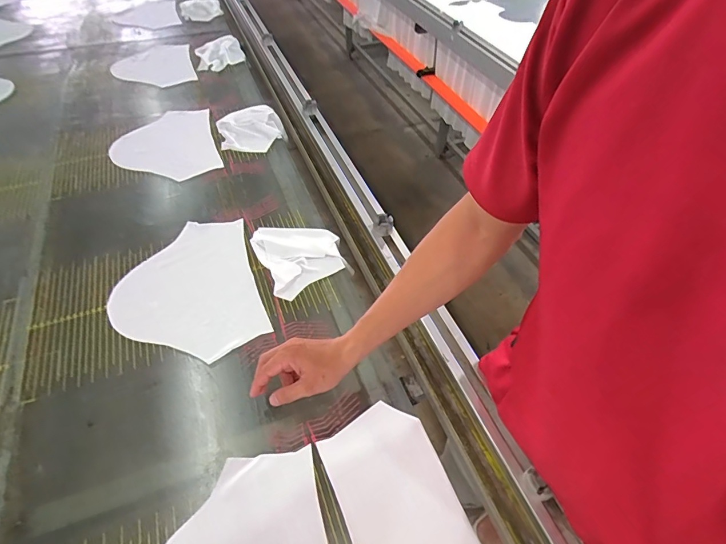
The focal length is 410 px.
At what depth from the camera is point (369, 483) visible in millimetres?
540

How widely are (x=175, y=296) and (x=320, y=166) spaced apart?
1.507 feet

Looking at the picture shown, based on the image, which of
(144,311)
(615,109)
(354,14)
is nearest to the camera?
(615,109)

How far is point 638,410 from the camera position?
0.270 metres

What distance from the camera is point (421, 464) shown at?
0.555 metres

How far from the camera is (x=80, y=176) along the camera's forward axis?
0.925m

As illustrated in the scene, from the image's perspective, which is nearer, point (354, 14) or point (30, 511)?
point (30, 511)

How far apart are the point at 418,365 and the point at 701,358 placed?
482mm

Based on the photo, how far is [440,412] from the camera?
61.9 cm

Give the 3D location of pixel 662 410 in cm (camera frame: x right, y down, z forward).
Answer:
(18.2, 8.4, 25.0)

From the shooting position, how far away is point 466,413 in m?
0.602

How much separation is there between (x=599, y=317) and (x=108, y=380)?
2.131 ft

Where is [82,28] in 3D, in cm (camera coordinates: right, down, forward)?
(-95.2, -82.7, 139.7)

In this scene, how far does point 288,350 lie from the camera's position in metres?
0.550

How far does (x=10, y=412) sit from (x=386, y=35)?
217.2 centimetres

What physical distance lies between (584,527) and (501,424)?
162 millimetres

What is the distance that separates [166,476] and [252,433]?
121 mm

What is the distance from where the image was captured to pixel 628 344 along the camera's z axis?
256mm

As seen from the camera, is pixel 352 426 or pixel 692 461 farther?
pixel 352 426

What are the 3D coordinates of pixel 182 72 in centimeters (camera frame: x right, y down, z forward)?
(-63.3, -70.1, 144.4)

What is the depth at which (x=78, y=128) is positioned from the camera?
3.316 ft

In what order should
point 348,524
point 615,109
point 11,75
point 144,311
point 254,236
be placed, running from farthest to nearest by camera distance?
1. point 11,75
2. point 254,236
3. point 144,311
4. point 348,524
5. point 615,109

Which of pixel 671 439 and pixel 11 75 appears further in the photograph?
pixel 11 75
